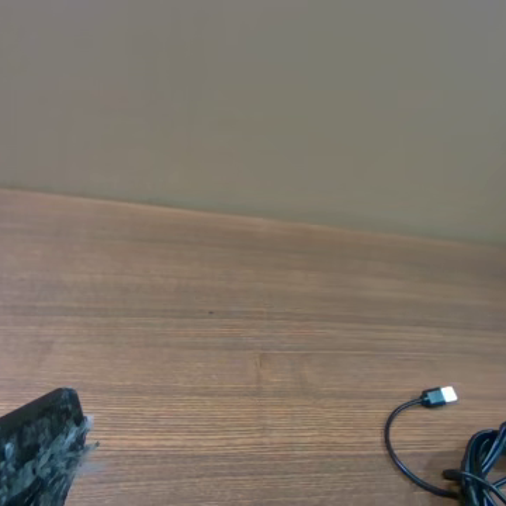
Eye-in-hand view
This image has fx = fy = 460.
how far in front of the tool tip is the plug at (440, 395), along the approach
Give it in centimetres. 22.0
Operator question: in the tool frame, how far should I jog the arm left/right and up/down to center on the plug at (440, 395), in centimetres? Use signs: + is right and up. [11.1, -20.2]
